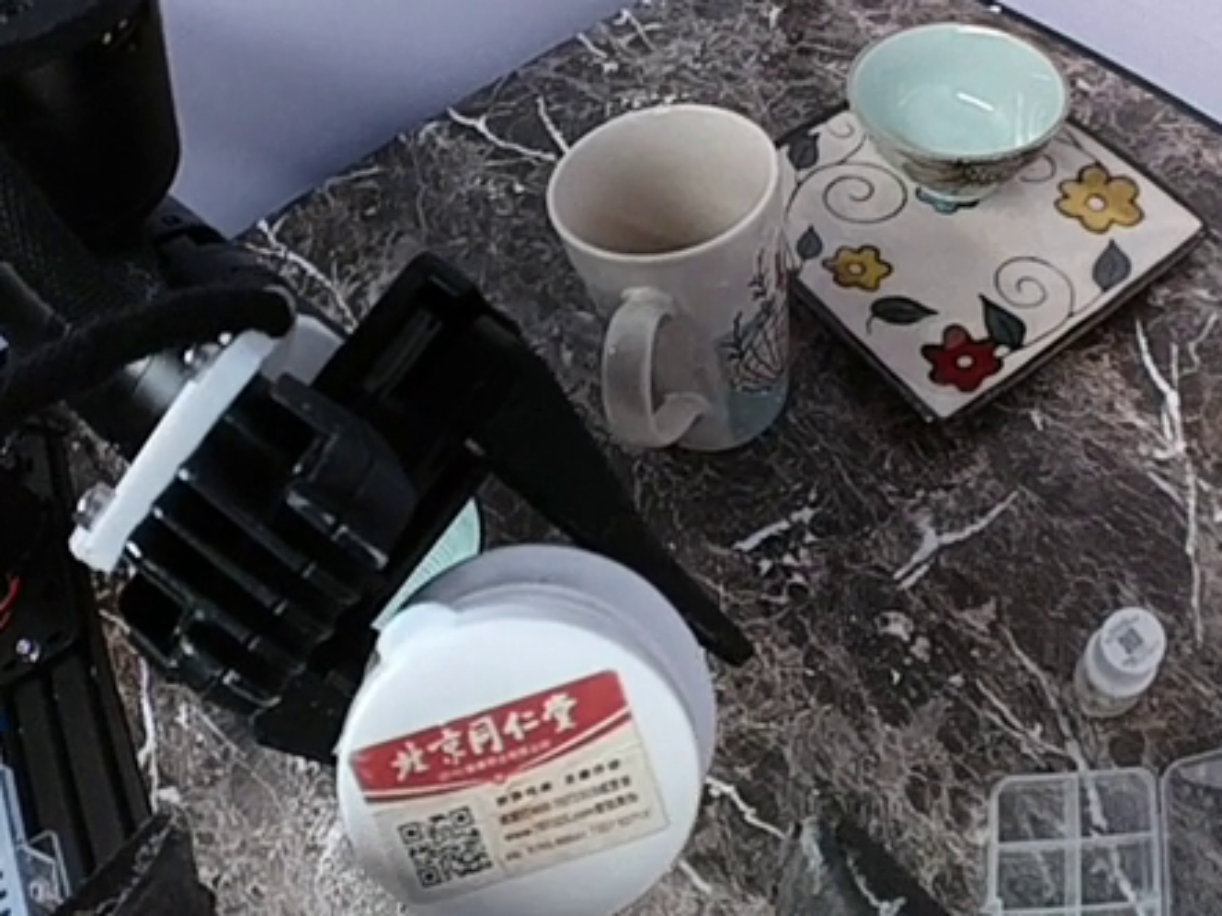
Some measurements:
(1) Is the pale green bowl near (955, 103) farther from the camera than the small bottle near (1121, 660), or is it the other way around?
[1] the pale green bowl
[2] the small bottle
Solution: 1
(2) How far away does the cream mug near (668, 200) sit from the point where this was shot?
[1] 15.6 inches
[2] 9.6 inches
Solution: 1
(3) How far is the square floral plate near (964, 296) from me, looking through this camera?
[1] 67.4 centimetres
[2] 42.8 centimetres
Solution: 2
